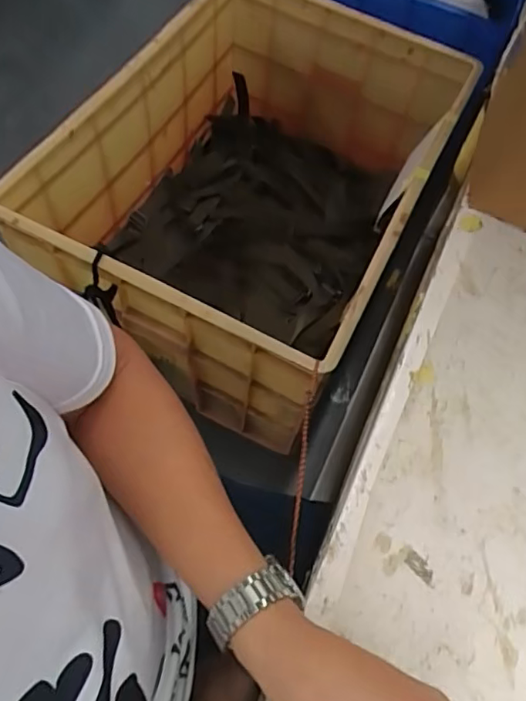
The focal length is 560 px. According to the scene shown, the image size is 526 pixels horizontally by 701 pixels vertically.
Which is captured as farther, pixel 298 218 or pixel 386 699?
pixel 298 218

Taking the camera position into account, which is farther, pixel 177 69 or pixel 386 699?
pixel 177 69

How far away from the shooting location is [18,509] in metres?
0.257

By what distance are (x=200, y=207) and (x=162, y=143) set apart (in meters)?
0.168

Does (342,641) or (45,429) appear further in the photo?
(342,641)

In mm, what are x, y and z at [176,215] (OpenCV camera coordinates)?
(-208, -325, 1348)

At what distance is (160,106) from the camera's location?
47.83 inches

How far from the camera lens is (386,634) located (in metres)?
0.392

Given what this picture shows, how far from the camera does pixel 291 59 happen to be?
4.506ft

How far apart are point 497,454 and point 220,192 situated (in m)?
1.116

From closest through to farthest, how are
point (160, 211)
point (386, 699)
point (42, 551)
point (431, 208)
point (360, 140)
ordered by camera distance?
point (42, 551) < point (386, 699) < point (431, 208) < point (160, 211) < point (360, 140)

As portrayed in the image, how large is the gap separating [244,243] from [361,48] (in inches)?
20.34

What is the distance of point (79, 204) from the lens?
3.674 feet

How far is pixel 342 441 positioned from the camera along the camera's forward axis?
102.3 centimetres

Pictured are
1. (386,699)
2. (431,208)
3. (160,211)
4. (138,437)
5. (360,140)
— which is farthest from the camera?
(360,140)

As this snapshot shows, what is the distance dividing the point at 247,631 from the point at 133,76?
1.060 metres

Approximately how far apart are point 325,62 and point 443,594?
1.272 m

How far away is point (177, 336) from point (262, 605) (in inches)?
26.72

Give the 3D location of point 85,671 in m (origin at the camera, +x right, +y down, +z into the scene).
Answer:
(-0.093, 0.167, 0.301)

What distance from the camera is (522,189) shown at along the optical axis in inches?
25.20

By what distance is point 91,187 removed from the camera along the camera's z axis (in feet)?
3.707

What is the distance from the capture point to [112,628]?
1.072 ft

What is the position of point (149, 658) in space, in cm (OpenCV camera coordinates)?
(-7.4, 20.0, 37.4)
